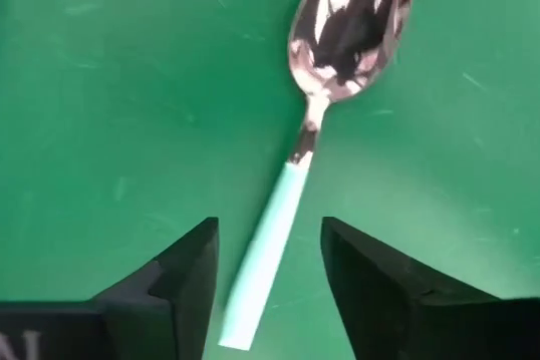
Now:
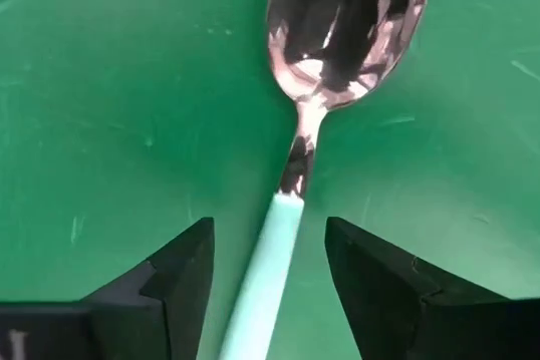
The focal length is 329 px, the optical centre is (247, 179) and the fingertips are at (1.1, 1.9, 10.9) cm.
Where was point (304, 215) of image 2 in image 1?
[307, 183]
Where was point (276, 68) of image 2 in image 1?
[294, 67]
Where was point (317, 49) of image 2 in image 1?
[325, 55]
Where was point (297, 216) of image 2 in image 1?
[302, 181]
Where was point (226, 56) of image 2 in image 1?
[257, 56]
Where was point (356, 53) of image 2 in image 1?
[354, 59]
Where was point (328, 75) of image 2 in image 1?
[333, 75]
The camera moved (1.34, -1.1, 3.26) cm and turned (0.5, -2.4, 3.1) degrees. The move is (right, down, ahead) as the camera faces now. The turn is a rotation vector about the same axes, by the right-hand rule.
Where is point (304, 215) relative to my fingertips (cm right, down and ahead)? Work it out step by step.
In image 1: (307, 183)
Lens distortion: small
Corrected for the turn = (307, 183) rotated by (-0.5, 2.4, -3.1) degrees = (322, 182)
Disparity in y = 182 − 215 = -33 px
Pixels from centre = 182 − 179 = 3 px
Depth = (focal length × move down − pixels from centre × move ahead) ÷ disparity = (329 × (-1.1) − 3 × 3.26) ÷ (-33) = (-361.9 − 9.78) ÷ (-33) = -371.68 ÷ (-33) = 11.3 cm
Right of the camera = (x − centre x) × depth ÷ focal length = (304 − 247) × 11.3 ÷ 329 = 2.0 cm
Down from the camera = (y − centre y) × depth ÷ focal length = (215 − 179) × 11.3 ÷ 329 = 1.2 cm
From the fingertips = (right, down, depth) − fingertips = (2.0, 1.2, 11.3) − (1.1, 1.9, 10.9) = (0.9, -0.7, 0.4) cm
Would the fingertips close on that exact spot? maybe
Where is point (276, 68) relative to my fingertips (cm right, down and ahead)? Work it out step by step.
In image 1: (294, 67)
Lens distortion: small
Corrected for the turn = (294, 67) rotated by (-0.5, 2.4, -3.1) degrees = (302, 67)
Disparity in x = 302 − 276 = 26 px
Pixels from centre = 302 − 247 = 55 px
Depth = (focal length × move right − pixels from centre × move ahead) ÷ disparity = (329 × 1.34 − 55 × 3.26) ÷ 26 = (440.86 − 179.3) ÷ 26 = 261.56 ÷ 26 = 10.1 cm
Right of the camera = (x − centre x) × depth ÷ focal length = (276 − 247) × 10.1 ÷ 329 = 0.9 cm
Down from the camera = (y − centre y) × depth ÷ focal length = (68 − 179) × 10.1 ÷ 329 = -3.4 cm
From the fingertips = (right, down, depth) − fingertips = (0.9, -3.4, 10.1) − (1.1, 1.9, 10.9) = (-0.2, -5.3, -0.8) cm
Would the fingertips close on that exact spot? no
